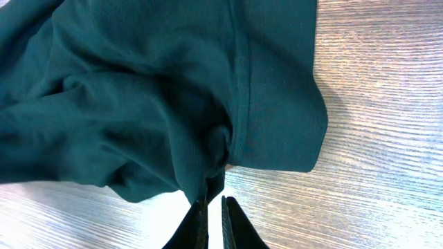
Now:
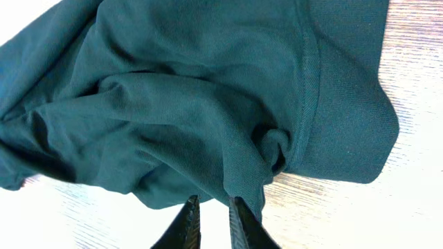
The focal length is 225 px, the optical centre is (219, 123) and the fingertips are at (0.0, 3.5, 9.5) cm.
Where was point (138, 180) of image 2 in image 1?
[110, 174]
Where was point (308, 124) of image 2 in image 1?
[244, 120]
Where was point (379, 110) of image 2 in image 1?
[309, 104]
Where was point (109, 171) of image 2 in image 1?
[84, 167]
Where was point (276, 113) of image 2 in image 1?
[219, 109]
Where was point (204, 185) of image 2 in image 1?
[166, 178]
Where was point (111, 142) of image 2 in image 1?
[81, 140]
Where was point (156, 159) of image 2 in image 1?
[122, 154]
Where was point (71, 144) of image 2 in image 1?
[46, 143]
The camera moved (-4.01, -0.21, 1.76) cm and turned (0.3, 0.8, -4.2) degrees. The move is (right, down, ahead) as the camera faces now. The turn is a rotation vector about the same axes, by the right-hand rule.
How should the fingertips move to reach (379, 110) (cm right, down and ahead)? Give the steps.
Same point in image 1: (309, 104)
Lens distortion: small
Without the rotation = (309, 104) rotated by (-0.3, -0.8, 4.2) degrees = (306, 112)
Shift in x = 306 − 379 = -73 px
Pixels from centre = 306 − 219 = 87 px
Depth = (focal length × move right − pixels from centre × move ahead) ÷ shift = (225 × (-4.01) − 87 × 1.76) ÷ (-73) = (-902.25 − 153.12) ÷ (-73) = -1055.37 ÷ (-73) = 14.5 cm
Right of the camera = (x − centre x) × depth ÷ focal length = (379 − 219) × 14.5 ÷ 225 = 10.3 cm
Down from the camera = (y − centre y) × depth ÷ focal length = (110 − 123) × 14.5 ÷ 225 = -0.8 cm
From the fingertips = (right, down, depth) − fingertips = (10.3, -0.8, 14.5) − (0.0, 3.5, 9.5) = (10.3, -4.3, 5.0) cm
Between the fingers? no
